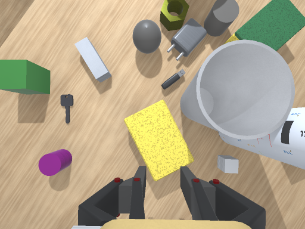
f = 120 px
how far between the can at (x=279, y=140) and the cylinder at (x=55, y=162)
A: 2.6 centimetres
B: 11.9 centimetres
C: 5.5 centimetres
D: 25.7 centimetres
D
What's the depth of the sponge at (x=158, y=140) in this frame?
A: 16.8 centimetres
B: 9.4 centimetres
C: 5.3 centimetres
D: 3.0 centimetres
A
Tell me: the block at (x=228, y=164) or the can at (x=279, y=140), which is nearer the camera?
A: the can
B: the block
A
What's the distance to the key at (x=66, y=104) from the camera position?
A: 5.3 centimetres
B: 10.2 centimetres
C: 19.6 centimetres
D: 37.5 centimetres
C
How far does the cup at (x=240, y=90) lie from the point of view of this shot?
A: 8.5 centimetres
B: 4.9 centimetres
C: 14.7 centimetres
C
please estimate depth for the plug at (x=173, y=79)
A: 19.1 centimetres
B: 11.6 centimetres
A
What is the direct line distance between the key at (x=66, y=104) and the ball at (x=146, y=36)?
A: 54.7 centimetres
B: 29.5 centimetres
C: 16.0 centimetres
C
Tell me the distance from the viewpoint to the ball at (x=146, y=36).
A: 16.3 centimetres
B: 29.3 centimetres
A
